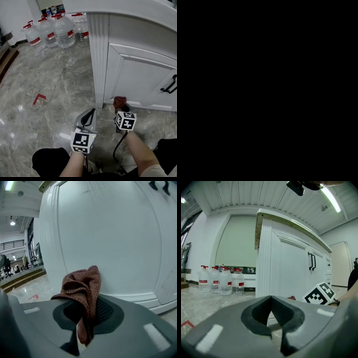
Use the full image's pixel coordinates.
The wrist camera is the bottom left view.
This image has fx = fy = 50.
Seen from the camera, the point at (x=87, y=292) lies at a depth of 7.9 centimeters.
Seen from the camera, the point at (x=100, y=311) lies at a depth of 8.0 centimeters.
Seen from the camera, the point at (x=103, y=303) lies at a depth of 7.5 centimeters.
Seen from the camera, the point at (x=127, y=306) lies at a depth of 5.1 centimeters.
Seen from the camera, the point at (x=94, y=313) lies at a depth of 8.9 centimeters.
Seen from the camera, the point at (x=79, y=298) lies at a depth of 7.1 centimeters.
